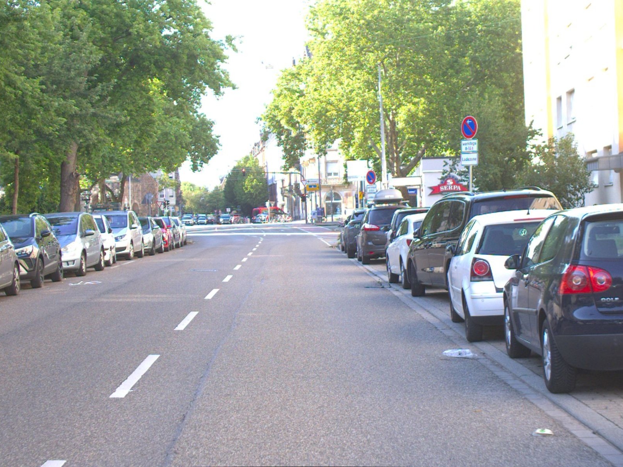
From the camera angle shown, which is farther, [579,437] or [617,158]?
[617,158]

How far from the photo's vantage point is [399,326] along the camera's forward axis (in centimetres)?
1722

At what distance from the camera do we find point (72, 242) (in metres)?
32.8

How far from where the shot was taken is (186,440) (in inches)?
342

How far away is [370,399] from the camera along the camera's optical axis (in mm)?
10632

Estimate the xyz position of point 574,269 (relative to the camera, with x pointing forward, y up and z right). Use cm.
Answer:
(1021, -27, 201)

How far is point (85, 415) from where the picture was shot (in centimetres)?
970

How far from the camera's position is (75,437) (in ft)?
28.6

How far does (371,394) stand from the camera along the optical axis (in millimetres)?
10850

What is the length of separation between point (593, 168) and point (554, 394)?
37352 mm

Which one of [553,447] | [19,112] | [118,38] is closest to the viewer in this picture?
[553,447]

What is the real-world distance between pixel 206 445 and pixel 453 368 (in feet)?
15.2

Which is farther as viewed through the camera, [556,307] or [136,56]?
[136,56]

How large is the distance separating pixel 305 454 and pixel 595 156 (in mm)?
45917

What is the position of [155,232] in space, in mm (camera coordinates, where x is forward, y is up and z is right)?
(49266, 17, -5759)

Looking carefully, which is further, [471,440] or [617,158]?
[617,158]

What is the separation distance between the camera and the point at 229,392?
1103 cm

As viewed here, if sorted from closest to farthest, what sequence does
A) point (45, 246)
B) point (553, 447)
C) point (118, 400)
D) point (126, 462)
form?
1. point (126, 462)
2. point (553, 447)
3. point (118, 400)
4. point (45, 246)

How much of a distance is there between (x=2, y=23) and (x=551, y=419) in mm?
29246

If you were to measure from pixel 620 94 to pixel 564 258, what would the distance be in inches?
1521

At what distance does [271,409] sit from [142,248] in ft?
114

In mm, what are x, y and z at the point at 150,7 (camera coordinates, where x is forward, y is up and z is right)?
(58600, 9894, -7083)

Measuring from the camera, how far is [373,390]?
1108 centimetres
